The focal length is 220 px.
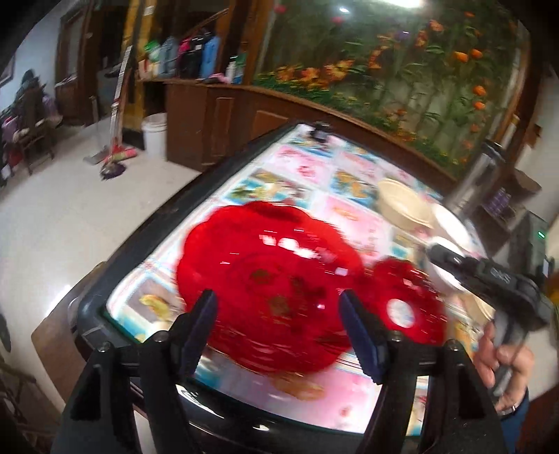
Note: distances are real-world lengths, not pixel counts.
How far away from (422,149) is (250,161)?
1344 millimetres

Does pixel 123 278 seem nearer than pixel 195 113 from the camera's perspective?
Yes

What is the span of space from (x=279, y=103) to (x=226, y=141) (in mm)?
514

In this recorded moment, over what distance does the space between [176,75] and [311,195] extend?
1589 mm

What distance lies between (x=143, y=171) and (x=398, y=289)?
6.130 feet

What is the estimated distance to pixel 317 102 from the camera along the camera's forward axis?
3.911 feet

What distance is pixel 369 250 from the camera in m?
0.328

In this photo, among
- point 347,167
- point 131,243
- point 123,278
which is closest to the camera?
point 123,278

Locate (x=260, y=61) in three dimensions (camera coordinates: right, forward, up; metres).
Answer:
(-0.130, 1.115, 1.199)

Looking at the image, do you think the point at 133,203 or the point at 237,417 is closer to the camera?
the point at 237,417

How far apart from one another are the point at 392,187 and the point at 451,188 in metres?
0.348

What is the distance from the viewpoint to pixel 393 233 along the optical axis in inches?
14.95

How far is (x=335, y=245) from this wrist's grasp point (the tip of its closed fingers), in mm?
153

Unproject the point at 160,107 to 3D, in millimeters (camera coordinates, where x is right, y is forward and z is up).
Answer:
(-1107, 1519, 1198)

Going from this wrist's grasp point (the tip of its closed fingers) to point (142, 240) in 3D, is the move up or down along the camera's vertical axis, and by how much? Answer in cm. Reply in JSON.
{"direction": "up", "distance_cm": 2.8}

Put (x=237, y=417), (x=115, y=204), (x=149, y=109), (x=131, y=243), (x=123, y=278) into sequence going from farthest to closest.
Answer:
(x=149, y=109), (x=115, y=204), (x=131, y=243), (x=123, y=278), (x=237, y=417)

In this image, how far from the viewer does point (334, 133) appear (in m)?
0.703

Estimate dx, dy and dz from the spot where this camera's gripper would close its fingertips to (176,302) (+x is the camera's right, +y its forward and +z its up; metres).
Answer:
(-0.104, 0.063, -0.033)

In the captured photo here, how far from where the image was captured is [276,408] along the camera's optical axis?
0.486 ft

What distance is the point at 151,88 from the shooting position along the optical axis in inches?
51.98

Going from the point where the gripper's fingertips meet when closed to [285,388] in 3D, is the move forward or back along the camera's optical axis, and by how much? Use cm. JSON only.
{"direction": "forward", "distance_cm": 3.2}

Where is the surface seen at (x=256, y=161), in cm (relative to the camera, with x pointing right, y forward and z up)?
(-4.8, 43.3, 15.5)

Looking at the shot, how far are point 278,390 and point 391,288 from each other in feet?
0.681

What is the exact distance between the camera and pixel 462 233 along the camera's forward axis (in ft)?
1.315

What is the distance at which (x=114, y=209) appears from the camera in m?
1.149

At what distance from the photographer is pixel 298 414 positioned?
0.147m

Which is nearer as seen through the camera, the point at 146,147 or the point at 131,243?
the point at 131,243
